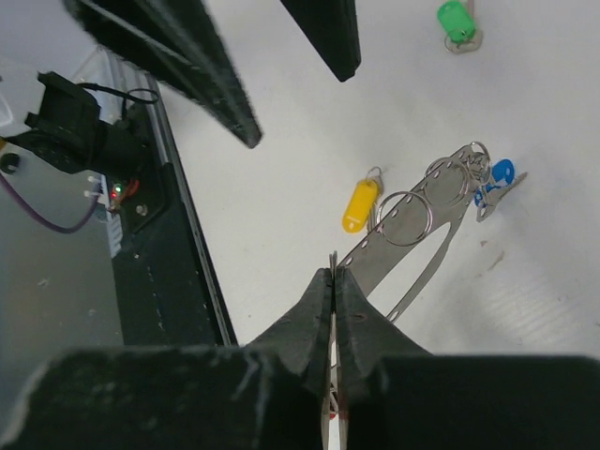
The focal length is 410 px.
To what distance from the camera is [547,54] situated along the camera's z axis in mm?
289

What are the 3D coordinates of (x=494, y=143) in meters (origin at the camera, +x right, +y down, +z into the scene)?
(0.148, -0.062, 0.295)

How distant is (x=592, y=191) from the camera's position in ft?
0.816

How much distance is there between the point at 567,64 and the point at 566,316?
7.19 inches

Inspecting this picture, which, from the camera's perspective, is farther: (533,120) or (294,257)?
(294,257)

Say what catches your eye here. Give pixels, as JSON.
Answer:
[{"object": "keyring", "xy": [418, 211]}]

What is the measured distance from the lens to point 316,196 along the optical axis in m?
0.379

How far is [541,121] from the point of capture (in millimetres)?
279

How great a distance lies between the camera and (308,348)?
0.077m

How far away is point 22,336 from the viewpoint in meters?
0.625

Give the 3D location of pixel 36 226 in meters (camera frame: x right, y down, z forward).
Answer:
(-0.424, 0.003, 0.692)

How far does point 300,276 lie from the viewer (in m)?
0.365

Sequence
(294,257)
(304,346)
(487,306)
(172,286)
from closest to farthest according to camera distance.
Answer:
(304,346) → (487,306) → (294,257) → (172,286)

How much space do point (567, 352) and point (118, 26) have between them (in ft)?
0.960

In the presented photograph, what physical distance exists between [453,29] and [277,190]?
214 mm

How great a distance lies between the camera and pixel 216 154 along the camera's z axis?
478 mm

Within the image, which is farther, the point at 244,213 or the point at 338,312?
the point at 244,213
